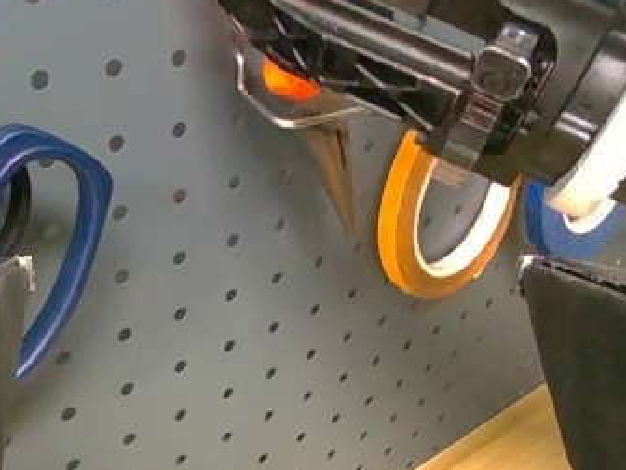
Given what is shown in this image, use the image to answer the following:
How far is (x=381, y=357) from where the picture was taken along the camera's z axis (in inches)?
15.15

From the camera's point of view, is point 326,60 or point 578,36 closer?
point 578,36

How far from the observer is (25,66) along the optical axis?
0.199 m

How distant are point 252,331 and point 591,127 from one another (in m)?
0.168

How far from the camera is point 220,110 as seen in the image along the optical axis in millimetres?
253

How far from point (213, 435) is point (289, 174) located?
120mm

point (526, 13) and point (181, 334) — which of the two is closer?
point (526, 13)

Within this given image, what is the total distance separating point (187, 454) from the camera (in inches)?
12.34

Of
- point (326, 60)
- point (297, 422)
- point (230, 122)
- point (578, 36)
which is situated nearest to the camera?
point (578, 36)

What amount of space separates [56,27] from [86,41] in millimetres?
11

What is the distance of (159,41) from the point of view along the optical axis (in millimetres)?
226

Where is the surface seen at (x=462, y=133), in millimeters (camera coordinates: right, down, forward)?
(37, -25, 190)

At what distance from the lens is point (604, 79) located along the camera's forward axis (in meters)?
0.185

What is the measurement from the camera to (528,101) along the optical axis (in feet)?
0.612

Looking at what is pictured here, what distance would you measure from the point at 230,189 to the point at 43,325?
9.7cm

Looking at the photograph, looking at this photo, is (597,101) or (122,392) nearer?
(597,101)

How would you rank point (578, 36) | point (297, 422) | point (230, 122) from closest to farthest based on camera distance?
point (578, 36) < point (230, 122) < point (297, 422)

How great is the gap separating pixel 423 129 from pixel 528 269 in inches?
3.54

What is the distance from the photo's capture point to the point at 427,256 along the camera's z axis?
14.55 inches

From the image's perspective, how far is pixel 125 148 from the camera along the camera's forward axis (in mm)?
233

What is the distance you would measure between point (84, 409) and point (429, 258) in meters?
0.184

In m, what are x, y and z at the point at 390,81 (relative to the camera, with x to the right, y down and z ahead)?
(0.020, -0.040, 0.195)

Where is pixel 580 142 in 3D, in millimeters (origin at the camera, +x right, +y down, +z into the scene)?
(65, -23, 189)
